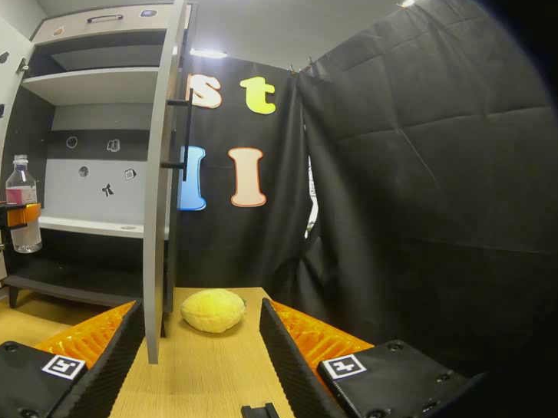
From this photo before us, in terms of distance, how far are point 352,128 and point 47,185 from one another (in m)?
1.137

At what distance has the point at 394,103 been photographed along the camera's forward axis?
0.717m

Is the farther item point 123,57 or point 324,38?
point 324,38

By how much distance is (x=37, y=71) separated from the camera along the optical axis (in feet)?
1.050

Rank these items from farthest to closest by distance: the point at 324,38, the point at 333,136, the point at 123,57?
the point at 324,38 → the point at 333,136 → the point at 123,57

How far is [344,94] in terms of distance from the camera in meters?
0.914

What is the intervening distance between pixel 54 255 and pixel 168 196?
0.601 m

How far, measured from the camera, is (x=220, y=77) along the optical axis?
1.009 m

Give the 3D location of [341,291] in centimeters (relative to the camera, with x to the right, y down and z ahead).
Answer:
(26.9, 36.2, 91.5)

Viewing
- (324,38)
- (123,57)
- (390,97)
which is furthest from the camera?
(324,38)

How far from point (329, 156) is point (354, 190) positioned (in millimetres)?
222

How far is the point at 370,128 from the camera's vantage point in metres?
0.822

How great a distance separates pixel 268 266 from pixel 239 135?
2.289 ft

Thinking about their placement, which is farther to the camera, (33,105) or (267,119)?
(267,119)

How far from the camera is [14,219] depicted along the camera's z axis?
178mm

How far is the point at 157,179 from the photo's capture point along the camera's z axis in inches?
10.11

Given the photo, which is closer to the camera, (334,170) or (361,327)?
(361,327)

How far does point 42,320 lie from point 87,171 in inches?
22.19

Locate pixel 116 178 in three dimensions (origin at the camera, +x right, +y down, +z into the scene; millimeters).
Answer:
(-491, -108, 624)

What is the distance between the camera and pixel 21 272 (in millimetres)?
393

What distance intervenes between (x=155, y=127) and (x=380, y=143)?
762 millimetres

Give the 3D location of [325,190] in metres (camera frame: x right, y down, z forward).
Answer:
(0.207, -0.088, 1.072)

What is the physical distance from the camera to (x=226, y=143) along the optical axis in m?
1.012
